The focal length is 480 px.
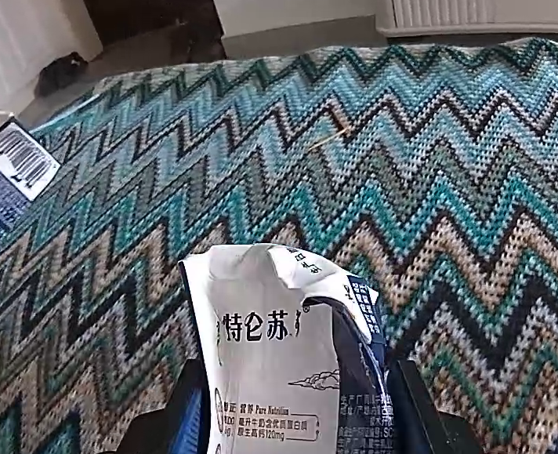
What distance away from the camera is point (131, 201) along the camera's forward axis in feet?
1.101

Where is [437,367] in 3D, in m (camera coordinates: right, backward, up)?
(0.065, -0.186, -0.058)

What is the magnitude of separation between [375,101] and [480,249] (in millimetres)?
166

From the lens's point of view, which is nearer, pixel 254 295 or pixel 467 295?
pixel 254 295

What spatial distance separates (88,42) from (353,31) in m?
1.627

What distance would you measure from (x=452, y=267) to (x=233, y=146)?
0.194 metres

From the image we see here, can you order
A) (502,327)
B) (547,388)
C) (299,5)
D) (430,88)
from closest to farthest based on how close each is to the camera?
(547,388) < (502,327) < (430,88) < (299,5)

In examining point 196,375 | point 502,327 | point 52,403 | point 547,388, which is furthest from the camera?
point 52,403

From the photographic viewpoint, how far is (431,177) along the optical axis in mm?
274

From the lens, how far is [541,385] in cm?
16.5

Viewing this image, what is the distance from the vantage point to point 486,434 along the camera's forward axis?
15.9 cm

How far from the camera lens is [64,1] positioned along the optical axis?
7.280ft

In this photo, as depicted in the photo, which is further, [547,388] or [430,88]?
[430,88]

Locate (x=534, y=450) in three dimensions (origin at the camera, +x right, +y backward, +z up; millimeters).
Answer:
(95, -147, -82)

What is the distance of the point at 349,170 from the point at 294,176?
36 millimetres

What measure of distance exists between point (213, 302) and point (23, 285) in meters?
0.240

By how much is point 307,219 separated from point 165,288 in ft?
0.290

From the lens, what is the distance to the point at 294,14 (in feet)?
5.270

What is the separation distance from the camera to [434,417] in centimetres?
8.6

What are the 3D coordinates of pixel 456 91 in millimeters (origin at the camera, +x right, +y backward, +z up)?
(131, -334, 102)

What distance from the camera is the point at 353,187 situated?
0.936 ft

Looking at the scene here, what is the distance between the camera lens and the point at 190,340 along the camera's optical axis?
0.231 m

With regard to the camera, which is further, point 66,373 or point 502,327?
point 66,373
